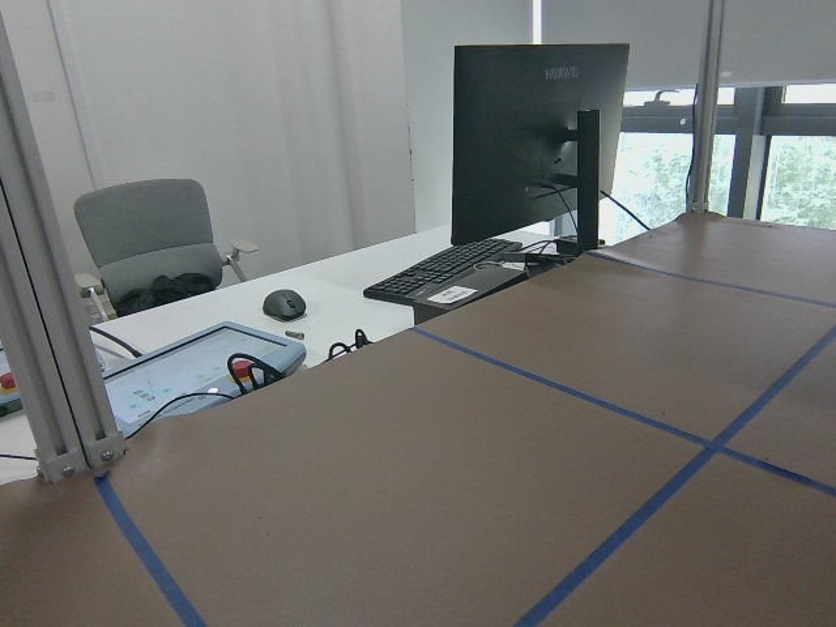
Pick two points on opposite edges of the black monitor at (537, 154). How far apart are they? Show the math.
Real size ~ 30.4 cm
Opposite edges: (536, 221), (541, 45)
Size in pixels = sqrt((541 - 536)**2 + (221 - 45)**2) = 176 px
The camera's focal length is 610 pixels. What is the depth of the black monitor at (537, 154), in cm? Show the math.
Distance from the camera = focal length * real size / size in pixels = 610 * 30.4 / 176 = 105.4 cm
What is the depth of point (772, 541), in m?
0.411
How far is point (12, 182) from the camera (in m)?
0.447
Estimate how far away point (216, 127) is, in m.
2.457
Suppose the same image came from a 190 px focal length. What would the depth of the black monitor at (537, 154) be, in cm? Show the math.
Distance from the camera = focal length * real size / size in pixels = 190 * 30.4 / 176 = 32.8 cm
